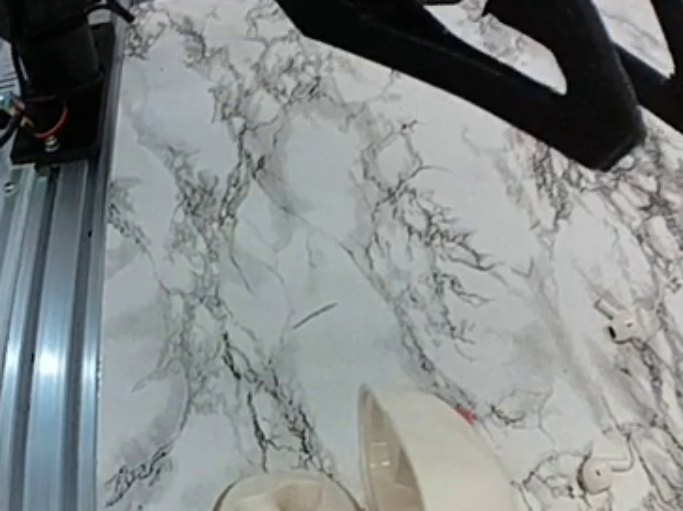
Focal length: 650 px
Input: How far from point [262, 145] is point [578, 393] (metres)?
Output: 0.270 m
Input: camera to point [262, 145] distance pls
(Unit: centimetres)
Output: 45.6 cm
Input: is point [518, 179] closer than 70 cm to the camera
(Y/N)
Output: Y
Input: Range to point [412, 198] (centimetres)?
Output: 42.7 cm
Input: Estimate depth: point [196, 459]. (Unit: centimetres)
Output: 30.0 cm
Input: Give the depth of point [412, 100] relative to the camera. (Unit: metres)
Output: 0.501 m
